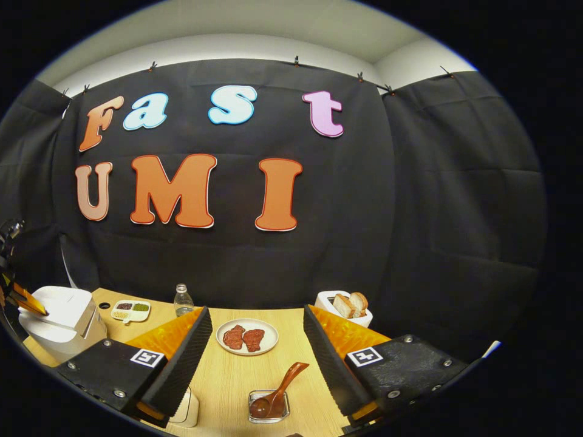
which is nearer, the surface at <235, 226> or the surface at <368, 213>
surface at <235, 226>
which is nearer, the surface at <316, 237> or the surface at <211, 166>
surface at <211, 166>
What's the depth of the surface at <144, 111> in this frame, in cm? Leave out the unit.
51.7
Say whether the surface at <144, 129> is located less than 120 cm from the camera that shot this.
yes
How far is the surface at <254, 280> from where the picture was taken, in cm? Leave out the unit.
73.4
